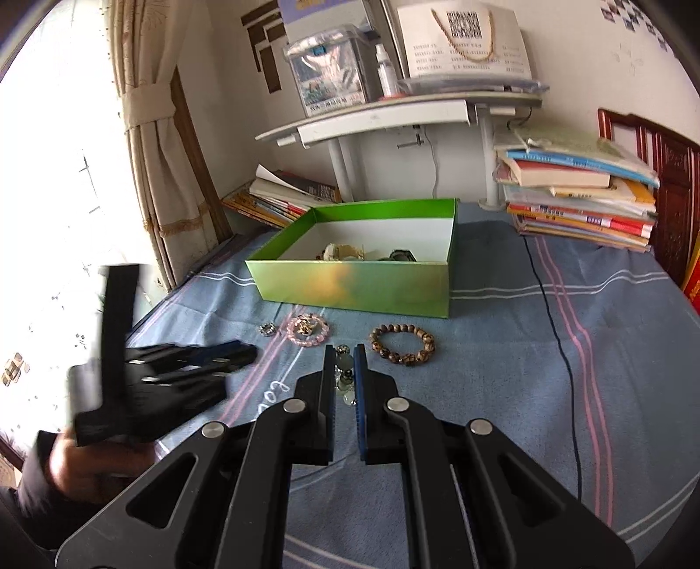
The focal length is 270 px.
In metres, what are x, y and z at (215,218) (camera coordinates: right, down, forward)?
(-0.332, -0.167, 0.609)

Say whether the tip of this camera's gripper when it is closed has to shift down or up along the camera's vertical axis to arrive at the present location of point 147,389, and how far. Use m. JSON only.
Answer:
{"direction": "down", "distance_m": 0.026}

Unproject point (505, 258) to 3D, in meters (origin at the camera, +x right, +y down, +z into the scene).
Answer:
(0.237, -0.039, 0.348)

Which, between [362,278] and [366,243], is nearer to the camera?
[362,278]

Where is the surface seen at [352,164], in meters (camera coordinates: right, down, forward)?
(0.016, -0.295, 0.621)

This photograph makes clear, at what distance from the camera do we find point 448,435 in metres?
0.064

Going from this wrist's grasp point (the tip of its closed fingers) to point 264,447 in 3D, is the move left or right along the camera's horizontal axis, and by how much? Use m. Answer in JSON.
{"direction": "left", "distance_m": 0.021}

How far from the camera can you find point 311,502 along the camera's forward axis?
0.510 feet

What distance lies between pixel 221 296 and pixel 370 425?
444 millimetres

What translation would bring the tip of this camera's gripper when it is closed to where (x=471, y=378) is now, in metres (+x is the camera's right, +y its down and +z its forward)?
(0.114, 0.051, 0.089)

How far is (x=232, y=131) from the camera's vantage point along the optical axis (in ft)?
2.099

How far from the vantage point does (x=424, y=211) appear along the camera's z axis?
0.426m

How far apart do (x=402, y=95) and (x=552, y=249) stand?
0.338m

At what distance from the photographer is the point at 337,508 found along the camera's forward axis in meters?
0.148

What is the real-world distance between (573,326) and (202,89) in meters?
0.903

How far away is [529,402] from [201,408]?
25.1 cm

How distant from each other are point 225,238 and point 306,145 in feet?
1.266

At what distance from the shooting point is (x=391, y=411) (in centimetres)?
7.0

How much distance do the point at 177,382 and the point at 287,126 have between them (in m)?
0.392

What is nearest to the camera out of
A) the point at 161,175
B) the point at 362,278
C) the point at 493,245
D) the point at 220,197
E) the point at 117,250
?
the point at 362,278

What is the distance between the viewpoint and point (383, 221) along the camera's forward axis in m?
0.466

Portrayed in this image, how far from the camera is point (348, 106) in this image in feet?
1.396

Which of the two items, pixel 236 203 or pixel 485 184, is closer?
pixel 485 184

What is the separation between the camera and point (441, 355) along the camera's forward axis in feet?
0.820

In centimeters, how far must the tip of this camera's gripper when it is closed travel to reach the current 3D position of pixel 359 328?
18.3

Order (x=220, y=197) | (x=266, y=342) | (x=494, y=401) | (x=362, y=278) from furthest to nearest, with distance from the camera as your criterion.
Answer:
(x=220, y=197) → (x=266, y=342) → (x=362, y=278) → (x=494, y=401)

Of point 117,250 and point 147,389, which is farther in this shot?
point 117,250
